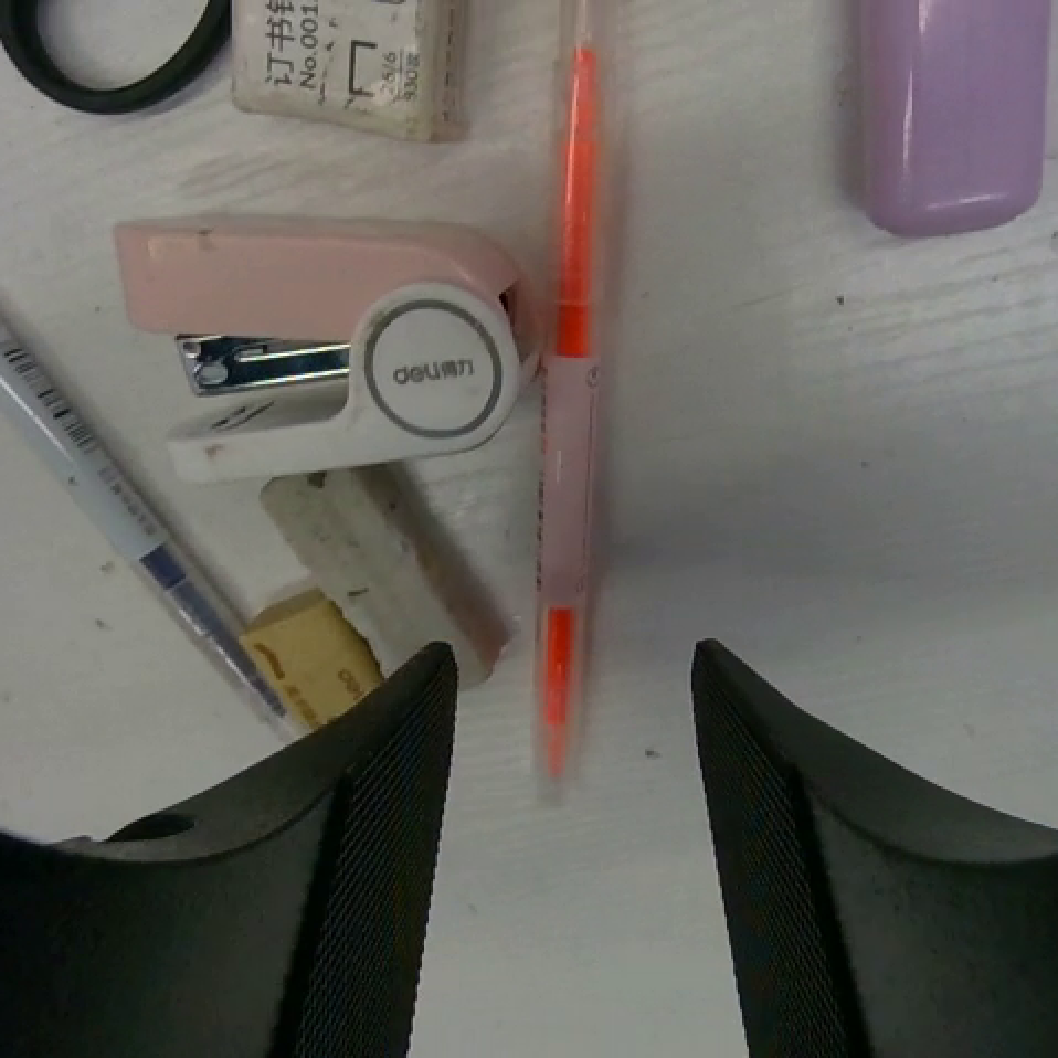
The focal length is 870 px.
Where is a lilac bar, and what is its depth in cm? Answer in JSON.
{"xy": [953, 111], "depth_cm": 11.6}
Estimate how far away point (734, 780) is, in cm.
11.6
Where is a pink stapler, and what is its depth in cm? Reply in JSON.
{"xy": [334, 343], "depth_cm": 13.7}
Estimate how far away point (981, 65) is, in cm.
11.4
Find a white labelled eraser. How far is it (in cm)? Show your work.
Position in the image: (345, 56)
Opposite edges: (233, 70), (460, 70)
Span in pixels = 460 − 233 = 227 px
True span ≈ 3.3 cm
Distance from the camera = focal length × true span ÷ span in pixels = 870 × 3.3 ÷ 227 = 12.6 cm
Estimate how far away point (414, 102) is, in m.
0.123
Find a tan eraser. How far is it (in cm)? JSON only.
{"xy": [312, 659], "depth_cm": 17.3}
